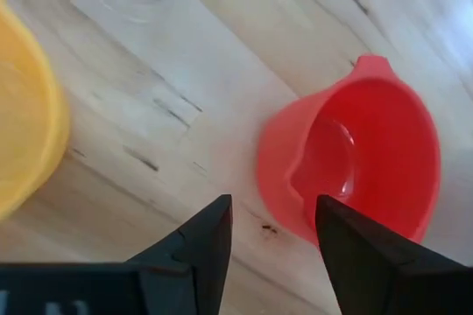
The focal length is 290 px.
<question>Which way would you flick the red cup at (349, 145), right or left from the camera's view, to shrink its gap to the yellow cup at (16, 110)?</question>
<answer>Left.</answer>
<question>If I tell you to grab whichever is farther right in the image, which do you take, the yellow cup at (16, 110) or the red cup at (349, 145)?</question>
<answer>The red cup.</answer>
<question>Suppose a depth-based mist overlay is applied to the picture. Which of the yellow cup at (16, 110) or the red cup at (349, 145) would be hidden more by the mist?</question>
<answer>The red cup.</answer>
